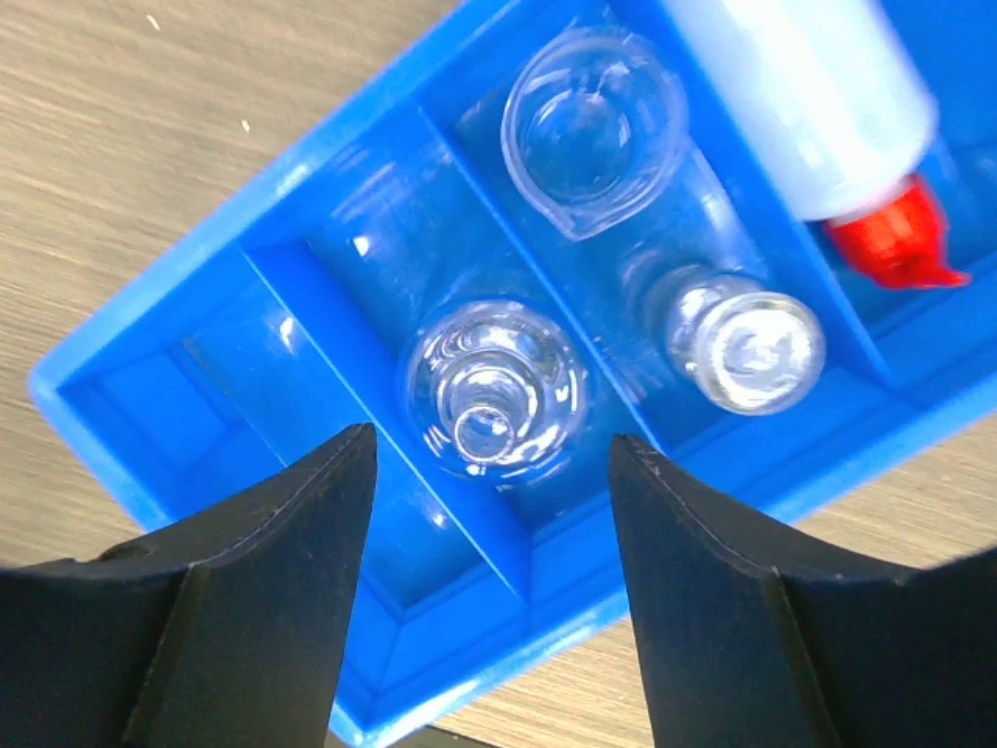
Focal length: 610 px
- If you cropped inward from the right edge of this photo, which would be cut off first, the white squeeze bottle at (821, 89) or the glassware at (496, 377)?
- The white squeeze bottle.
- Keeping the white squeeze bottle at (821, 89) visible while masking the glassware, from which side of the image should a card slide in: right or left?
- Left.
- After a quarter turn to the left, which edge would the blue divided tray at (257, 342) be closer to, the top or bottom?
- Bottom.
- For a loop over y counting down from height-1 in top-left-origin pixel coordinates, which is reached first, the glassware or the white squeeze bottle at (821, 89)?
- The glassware.
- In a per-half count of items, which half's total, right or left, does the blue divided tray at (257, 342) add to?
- Left.
